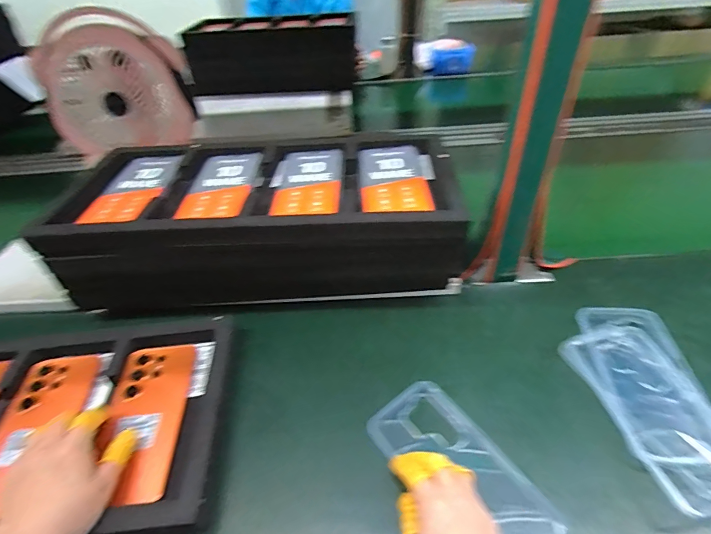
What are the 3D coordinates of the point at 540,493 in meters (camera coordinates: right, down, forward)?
(0.164, 0.201, 0.354)

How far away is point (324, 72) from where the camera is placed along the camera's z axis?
4.000 feet

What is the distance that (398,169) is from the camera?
0.519 metres

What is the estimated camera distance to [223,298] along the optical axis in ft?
1.716

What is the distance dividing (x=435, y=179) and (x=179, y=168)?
0.356 m

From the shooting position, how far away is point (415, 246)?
1.439 feet

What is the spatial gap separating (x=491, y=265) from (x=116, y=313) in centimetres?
49.7

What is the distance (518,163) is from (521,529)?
0.345 meters

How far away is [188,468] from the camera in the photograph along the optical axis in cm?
36.4

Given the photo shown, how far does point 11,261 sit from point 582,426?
740 mm

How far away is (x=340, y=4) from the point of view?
1.413 m

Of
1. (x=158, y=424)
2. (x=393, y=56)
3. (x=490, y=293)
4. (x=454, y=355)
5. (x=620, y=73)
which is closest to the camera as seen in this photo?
(x=158, y=424)

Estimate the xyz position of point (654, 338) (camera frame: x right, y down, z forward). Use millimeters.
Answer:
(329, 79, 439)

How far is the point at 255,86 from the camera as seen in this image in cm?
118.6

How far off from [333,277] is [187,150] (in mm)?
316

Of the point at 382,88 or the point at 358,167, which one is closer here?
the point at 358,167

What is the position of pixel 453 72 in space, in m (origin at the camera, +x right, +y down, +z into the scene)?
(0.322, -0.639, 1.313)

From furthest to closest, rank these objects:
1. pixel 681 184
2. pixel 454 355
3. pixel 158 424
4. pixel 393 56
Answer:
1. pixel 393 56
2. pixel 681 184
3. pixel 454 355
4. pixel 158 424

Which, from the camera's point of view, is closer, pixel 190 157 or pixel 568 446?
pixel 568 446

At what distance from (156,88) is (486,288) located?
775 mm

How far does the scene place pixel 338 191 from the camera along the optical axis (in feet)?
1.599

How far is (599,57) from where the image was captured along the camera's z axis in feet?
6.203

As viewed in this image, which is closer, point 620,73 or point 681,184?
point 681,184
